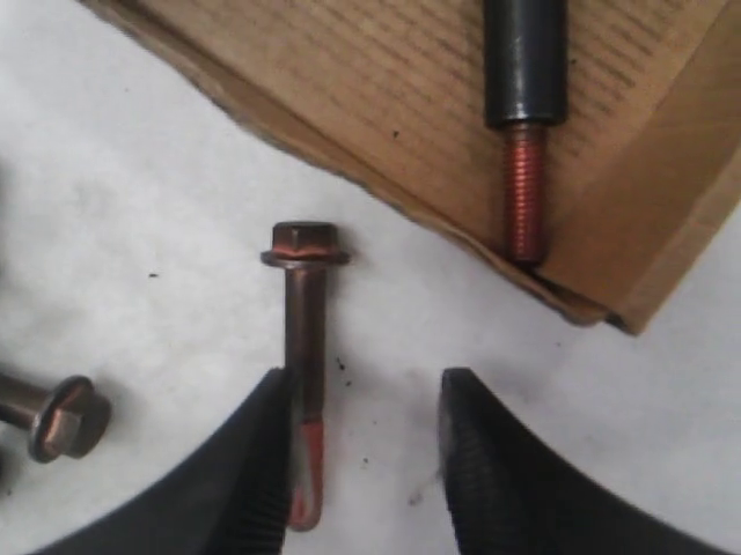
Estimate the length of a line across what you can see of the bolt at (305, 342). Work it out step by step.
True span ≈ 7.5 cm
Endpoints: (305, 222), (305, 531)
Span in pixels = 531 - 222 = 309 px
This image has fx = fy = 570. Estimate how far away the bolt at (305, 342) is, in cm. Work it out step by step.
Distance from the camera = focal length * true span / span in pixels = 570 * 7.5 / 309 = 13.8 cm
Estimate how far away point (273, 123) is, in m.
0.107
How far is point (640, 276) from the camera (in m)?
0.100
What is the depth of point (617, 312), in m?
0.100
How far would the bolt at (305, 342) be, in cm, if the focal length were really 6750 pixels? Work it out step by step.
Distance from the camera = focal length * true span / span in pixels = 6750 * 7.5 / 309 = 163.8 cm
